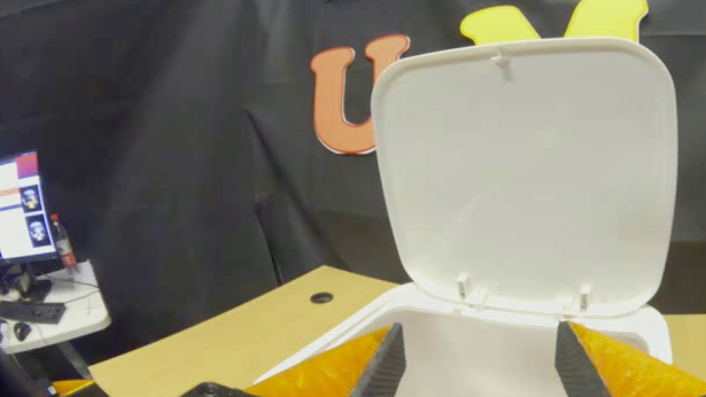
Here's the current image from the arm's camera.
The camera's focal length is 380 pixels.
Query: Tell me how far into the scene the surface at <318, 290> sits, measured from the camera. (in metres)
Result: 0.913
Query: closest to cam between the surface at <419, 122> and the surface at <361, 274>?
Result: surface at <419, 122>
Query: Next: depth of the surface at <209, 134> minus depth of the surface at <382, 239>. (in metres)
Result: 0.193
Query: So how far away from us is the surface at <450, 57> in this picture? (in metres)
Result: 0.201
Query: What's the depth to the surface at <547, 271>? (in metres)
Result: 0.212
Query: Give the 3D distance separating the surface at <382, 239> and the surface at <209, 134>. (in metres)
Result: 0.654
